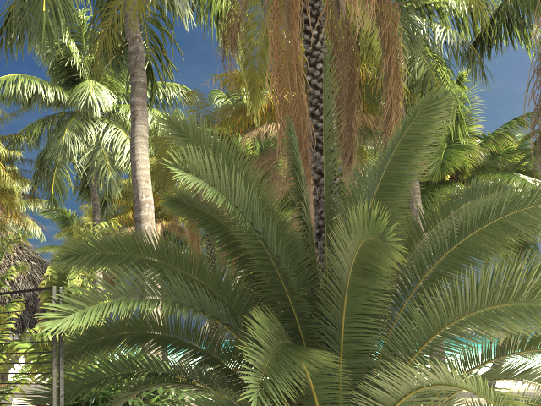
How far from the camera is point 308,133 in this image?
66.9 feet

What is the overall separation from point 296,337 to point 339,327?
0.68 meters

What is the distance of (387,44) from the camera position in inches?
348

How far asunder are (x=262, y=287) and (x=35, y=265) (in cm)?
2019

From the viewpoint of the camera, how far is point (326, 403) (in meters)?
6.12

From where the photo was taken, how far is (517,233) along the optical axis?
19.1ft

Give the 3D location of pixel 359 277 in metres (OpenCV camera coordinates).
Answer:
(0.63, 0.52, 5.33)

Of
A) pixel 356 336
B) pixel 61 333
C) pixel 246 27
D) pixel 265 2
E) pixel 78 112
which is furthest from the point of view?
pixel 78 112

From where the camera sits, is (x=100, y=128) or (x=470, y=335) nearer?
(x=470, y=335)

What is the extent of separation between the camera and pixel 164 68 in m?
16.4

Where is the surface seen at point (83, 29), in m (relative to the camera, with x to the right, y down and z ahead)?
(-7.91, -7.34, 31.19)

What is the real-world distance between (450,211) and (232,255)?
2089 mm

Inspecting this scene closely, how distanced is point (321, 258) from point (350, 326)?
3.17m

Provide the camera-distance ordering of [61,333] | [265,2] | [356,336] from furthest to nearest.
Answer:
[265,2] → [356,336] → [61,333]

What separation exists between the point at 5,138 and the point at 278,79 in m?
24.1

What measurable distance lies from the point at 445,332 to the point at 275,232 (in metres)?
1.70

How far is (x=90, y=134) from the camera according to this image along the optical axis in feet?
101

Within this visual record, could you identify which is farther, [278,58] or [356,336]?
[278,58]

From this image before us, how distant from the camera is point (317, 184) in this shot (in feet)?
29.4

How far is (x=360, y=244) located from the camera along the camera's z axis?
4.94 metres

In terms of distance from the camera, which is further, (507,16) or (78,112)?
(78,112)

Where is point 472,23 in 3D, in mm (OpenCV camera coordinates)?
(6023, -5359, 22605)

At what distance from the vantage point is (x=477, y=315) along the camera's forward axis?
542 centimetres
